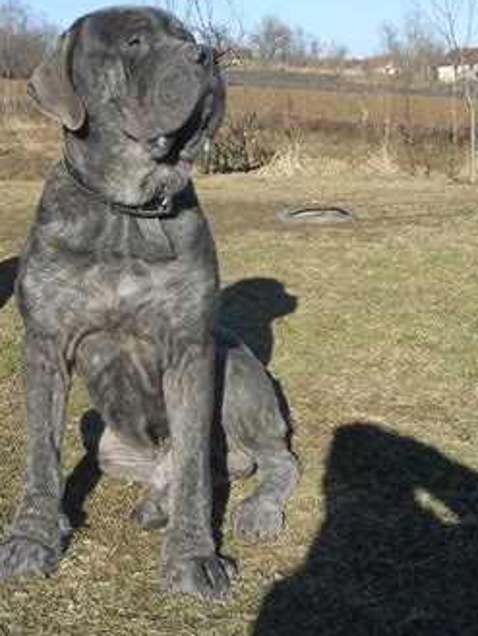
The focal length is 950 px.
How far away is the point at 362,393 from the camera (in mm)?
4515

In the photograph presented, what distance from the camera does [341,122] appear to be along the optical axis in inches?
811

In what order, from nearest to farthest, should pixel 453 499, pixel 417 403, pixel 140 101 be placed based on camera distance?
pixel 140 101
pixel 453 499
pixel 417 403

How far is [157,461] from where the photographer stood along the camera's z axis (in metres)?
3.38

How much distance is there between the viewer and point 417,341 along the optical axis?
5.20 meters

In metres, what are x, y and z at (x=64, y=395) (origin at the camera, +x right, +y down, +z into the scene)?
(-0.55, 0.24, 3.02)

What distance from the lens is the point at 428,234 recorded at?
7854mm

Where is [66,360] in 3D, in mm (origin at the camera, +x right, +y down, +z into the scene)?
(-537, 131, 2995)

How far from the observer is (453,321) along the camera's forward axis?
5500mm

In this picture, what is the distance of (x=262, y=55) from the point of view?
91.7ft

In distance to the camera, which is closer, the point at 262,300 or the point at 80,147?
the point at 80,147

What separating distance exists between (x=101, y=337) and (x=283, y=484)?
901 mm

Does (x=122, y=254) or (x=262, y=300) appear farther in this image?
(x=262, y=300)

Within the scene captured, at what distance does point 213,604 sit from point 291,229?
5.89 meters

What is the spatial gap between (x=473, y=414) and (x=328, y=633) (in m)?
1.83

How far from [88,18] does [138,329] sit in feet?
3.12

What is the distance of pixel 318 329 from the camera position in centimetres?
548

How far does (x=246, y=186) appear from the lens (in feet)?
40.2

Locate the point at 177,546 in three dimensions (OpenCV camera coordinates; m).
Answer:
(-0.18, 0.67, 2.90)

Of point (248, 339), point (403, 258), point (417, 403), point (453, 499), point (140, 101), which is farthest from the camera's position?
point (403, 258)

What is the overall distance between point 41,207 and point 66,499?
1.12 meters

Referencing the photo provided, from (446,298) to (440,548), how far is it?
123 inches

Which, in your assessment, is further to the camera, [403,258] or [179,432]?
[403,258]
